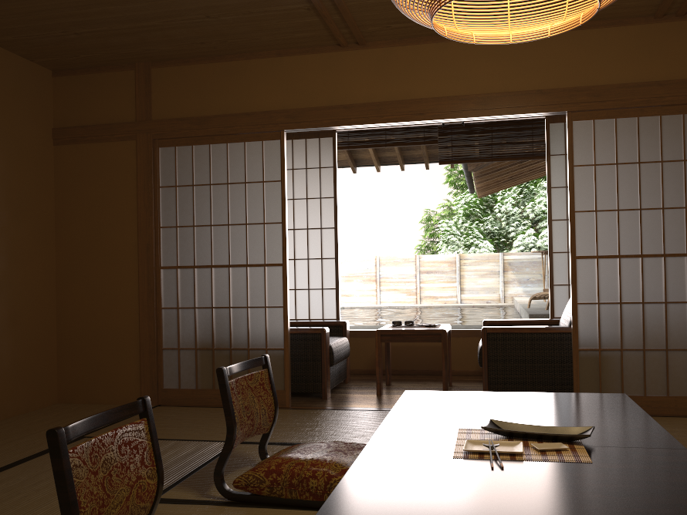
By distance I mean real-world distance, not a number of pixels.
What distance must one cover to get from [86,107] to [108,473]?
3.84 m

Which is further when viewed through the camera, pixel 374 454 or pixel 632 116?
pixel 632 116

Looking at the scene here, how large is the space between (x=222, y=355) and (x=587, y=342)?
13.1 feet

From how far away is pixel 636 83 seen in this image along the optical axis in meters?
4.29

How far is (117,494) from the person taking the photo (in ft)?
6.36

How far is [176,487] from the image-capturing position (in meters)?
2.98

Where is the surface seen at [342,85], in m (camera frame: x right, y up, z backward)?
(-0.01, 1.18, -4.71)

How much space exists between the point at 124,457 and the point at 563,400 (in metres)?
1.84

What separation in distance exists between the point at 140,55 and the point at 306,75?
1202 millimetres

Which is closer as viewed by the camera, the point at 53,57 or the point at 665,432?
the point at 665,432

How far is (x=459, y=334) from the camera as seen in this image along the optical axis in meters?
6.15

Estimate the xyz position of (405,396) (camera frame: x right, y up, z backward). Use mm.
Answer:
(283, -634, -3103)

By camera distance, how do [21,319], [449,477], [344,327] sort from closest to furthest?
[449,477], [21,319], [344,327]

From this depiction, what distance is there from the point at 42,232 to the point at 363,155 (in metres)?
3.92

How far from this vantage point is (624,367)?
7.39 metres

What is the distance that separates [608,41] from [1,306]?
431cm

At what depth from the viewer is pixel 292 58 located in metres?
4.79

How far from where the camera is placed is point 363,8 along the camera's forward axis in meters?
4.09

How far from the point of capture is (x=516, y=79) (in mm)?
4462

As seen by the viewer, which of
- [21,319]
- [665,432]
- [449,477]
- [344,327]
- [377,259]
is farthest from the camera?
[377,259]

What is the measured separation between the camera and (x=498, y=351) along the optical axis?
4787 mm

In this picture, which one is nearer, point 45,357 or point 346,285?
point 45,357

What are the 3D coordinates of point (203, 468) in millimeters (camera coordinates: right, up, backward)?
(-674, -1016, -3281)
